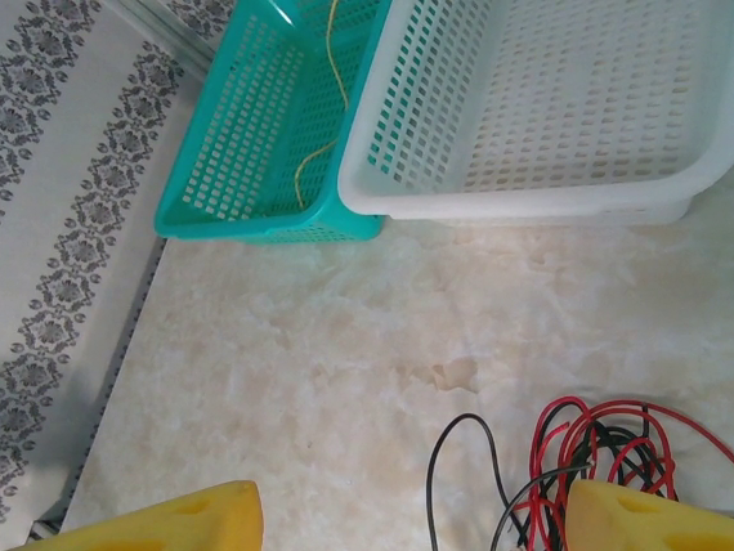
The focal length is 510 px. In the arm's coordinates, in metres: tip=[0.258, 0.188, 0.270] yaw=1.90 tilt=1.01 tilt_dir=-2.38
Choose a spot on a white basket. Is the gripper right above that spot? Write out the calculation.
White basket: pixel (546, 110)
Spot straight below the gripper: (658, 528)
Error right in the picture: about -0.022 m
Error up in the picture: about 0.323 m
Picture right, in the arm's axes = (cos(yaw), sin(yaw)) = (cos(1.90), sin(1.90)) = (-0.323, 0.946)
Picture up, in the arm's axes = (-sin(yaw), cos(yaw)) = (-0.946, -0.323)
Move = error right * picture right + error up * picture up = -0.022 * (-0.323, 0.946) + 0.323 * (-0.946, -0.323) = (-0.298, -0.125) m
Goal = tip + move = (0.258, 0.188) + (-0.298, -0.125) = (-0.040, 0.063) m
Length of the move = sqrt((-0.298)^2 + (-0.125)^2) = 0.323 m
Lined up (within 0.02 m)? 0.323 >= 0.02, so no
